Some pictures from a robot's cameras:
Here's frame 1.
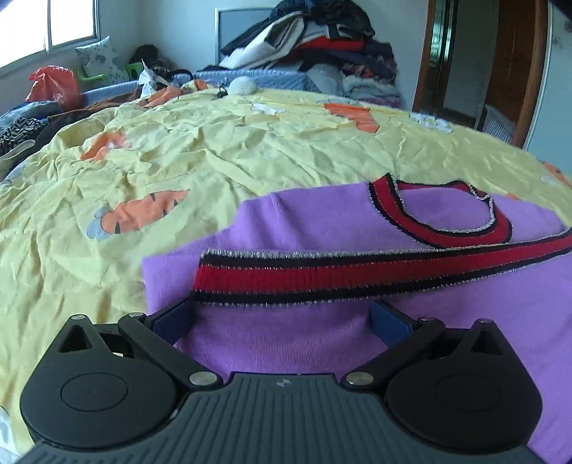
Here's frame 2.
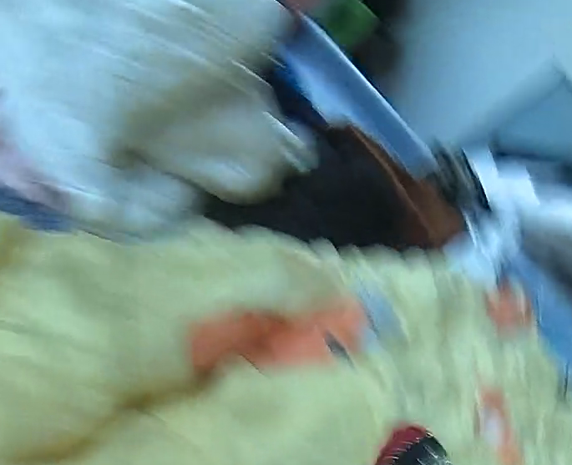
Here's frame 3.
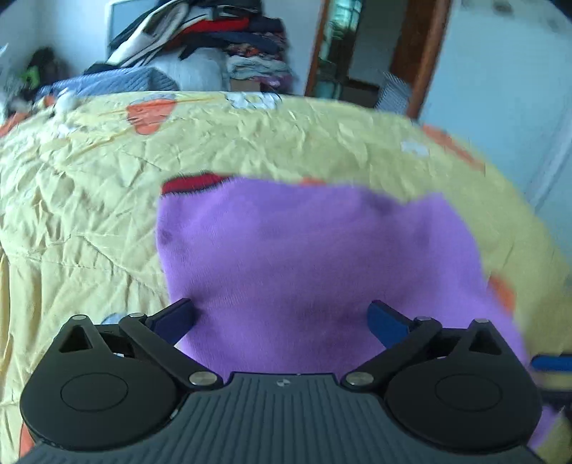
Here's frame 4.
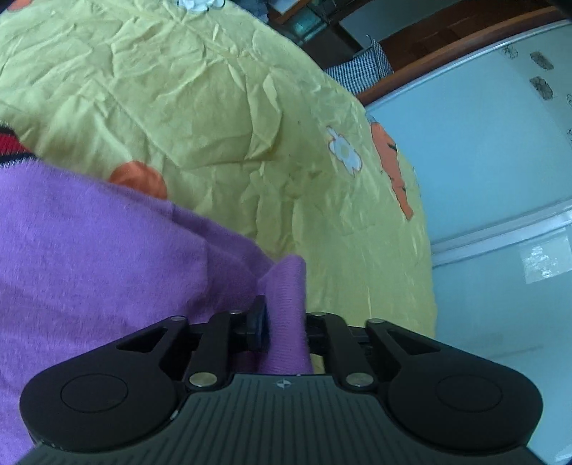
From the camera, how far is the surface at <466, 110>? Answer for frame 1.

2.788 meters

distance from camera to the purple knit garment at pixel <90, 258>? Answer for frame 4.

0.106 meters

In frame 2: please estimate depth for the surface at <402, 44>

2.807 meters

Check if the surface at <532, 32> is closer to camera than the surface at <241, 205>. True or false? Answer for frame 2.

false

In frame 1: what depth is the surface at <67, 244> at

0.171 meters

